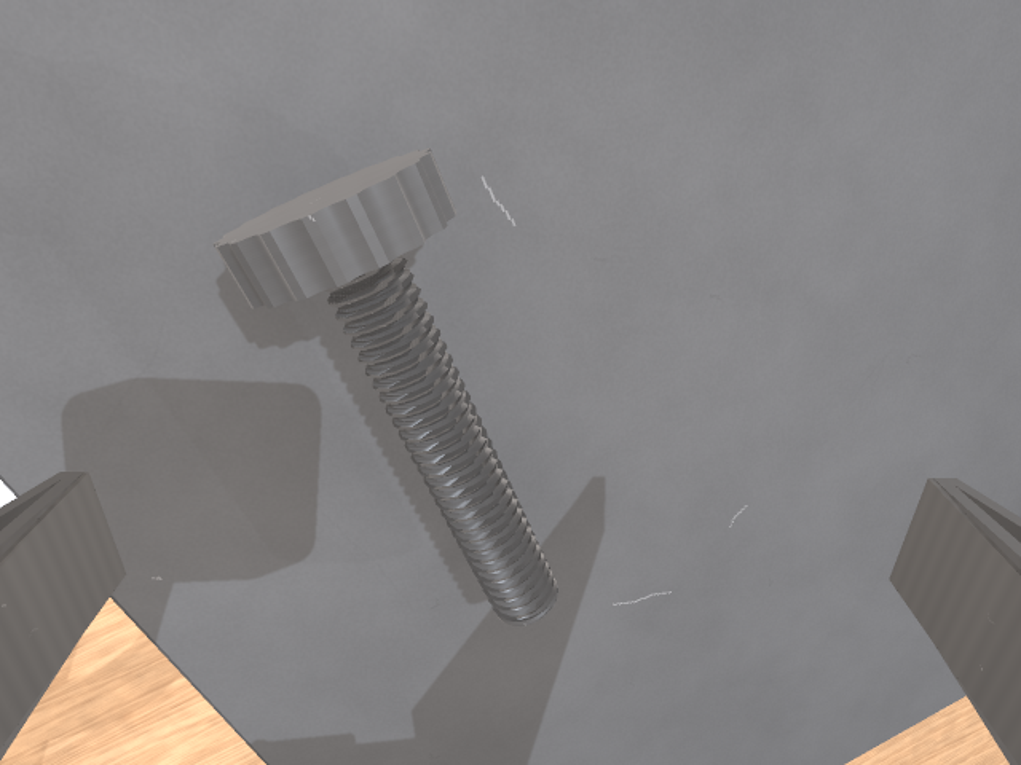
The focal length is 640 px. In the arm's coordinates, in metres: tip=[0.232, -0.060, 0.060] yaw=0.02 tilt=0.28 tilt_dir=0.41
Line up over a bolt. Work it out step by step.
Bolt: pixel (401, 351)
Spot straight below the gripper: (454, 408)
Error right in the picture ≈ -0.010 m
Error up in the picture ≈ 0.014 m
Picture right, in the arm's axes = (cos(yaw), sin(yaw)) = (cos(0.02), sin(0.02)) = (1.000, 0.020)
Picture up, in the arm's axes = (-sin(yaw), cos(yaw)) = (-0.020, 1.000)
Move = error right × picture right + error up × picture up = -0.010 × (1.000, 0.020) + 0.014 × (-0.020, 1.000) = (-0.010, 0.014) m
New position = tip + move = (0.232, -0.060) + (-0.010, 0.014) = (0.222, -0.046) m
Distance to move = √((-0.010)² + 0.014²) = 0.017 m
Lined up before the move (within 0.02 m)? 0.017 < 0.02, so yes
